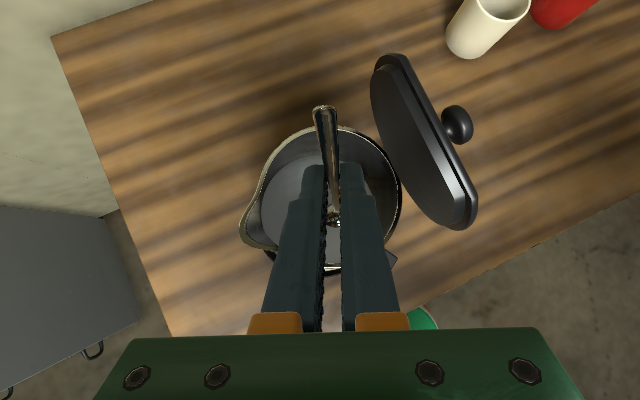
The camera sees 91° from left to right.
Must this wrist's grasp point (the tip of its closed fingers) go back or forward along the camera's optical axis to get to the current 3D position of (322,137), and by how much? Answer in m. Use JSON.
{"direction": "back", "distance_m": 0.033}

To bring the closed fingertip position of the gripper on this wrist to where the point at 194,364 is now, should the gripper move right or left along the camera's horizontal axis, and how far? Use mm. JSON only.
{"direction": "left", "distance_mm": 31}

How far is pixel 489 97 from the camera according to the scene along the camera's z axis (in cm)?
51.1

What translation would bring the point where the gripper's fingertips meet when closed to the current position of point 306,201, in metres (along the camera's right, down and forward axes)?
(-0.013, 0.012, -0.039)

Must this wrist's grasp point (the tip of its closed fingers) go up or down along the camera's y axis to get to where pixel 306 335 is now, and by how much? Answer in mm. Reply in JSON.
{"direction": "down", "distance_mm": 38}

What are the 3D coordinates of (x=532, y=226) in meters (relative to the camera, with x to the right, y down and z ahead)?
(0.331, 0.041, 0.489)

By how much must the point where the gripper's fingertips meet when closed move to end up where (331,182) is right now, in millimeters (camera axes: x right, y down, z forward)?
(-1, 3, -3)

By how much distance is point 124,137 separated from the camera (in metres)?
0.46

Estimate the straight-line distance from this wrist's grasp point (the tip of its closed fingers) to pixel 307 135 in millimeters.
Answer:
121

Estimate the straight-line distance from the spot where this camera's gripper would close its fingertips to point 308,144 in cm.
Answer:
16.8

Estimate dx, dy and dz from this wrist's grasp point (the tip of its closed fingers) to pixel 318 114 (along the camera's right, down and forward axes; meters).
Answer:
(-0.008, -0.020, -0.049)

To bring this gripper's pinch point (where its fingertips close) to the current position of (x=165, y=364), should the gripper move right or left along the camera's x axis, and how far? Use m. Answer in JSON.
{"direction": "left", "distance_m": 0.036}

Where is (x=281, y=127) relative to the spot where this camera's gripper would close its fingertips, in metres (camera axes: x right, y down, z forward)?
(-0.066, -0.099, 0.312)

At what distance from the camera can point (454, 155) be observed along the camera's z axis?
0.514 ft

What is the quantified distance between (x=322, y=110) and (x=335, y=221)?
0.13m

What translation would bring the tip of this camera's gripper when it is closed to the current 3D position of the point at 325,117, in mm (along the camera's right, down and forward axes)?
(-5, -20, -47)

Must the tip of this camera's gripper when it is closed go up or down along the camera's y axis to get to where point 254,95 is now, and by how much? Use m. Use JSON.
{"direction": "up", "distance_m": 0.149}

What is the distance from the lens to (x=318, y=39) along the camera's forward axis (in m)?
0.50
